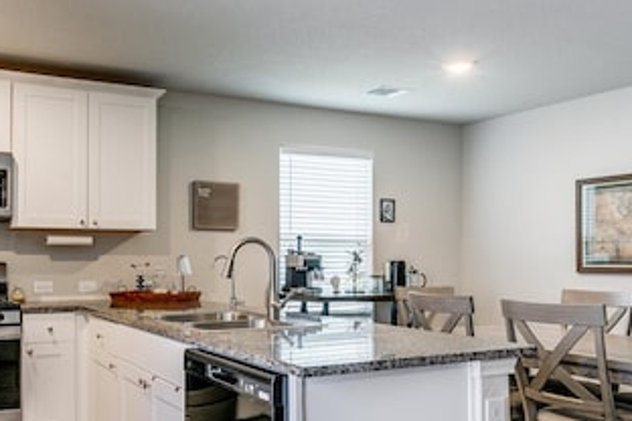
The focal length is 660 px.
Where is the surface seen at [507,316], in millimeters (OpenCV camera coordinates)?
(876, 502, 3203)

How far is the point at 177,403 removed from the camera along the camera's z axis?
7.98 feet

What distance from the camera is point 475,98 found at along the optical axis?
17.5ft

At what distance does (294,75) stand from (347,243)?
171 cm

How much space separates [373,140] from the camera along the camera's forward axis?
5881 millimetres

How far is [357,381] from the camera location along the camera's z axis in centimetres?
189

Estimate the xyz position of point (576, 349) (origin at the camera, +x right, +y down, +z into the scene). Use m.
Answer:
(1.17, 0.64, 3.16)

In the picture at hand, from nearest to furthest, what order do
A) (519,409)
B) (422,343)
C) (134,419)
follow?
(422,343) → (134,419) → (519,409)

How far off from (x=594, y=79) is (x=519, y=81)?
504mm

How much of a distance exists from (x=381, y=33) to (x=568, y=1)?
2.97 feet

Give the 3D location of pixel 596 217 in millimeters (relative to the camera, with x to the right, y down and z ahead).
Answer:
(2059, 68, 5260)

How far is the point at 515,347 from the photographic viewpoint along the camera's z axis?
2.15 meters

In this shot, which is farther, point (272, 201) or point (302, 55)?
point (272, 201)

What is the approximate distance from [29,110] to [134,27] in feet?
3.26

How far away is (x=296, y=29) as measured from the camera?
11.9ft

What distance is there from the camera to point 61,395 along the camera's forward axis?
3725 millimetres

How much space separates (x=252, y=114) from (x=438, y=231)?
6.98 feet

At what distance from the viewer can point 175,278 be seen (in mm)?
4781

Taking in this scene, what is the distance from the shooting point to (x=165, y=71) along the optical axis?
4.36 m

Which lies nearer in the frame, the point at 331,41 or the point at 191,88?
the point at 331,41

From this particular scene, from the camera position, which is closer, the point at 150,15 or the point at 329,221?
the point at 150,15

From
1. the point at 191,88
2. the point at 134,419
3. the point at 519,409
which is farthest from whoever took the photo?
the point at 191,88

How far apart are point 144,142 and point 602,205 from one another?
3379 millimetres
